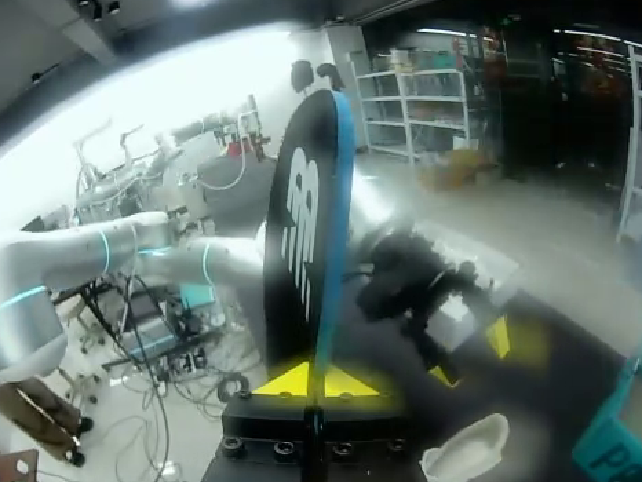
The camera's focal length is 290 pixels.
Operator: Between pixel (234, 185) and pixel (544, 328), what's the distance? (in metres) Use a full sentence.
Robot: As the crow flies, pixel (234, 185) to pixel (544, 328) is 2.25 meters.
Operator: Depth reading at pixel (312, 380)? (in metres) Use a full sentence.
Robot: Looking through the camera, pixel (312, 380) is about 0.09 meters away.
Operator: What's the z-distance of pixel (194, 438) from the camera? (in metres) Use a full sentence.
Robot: The camera sees pixel (194, 438) at a depth of 1.18 meters.
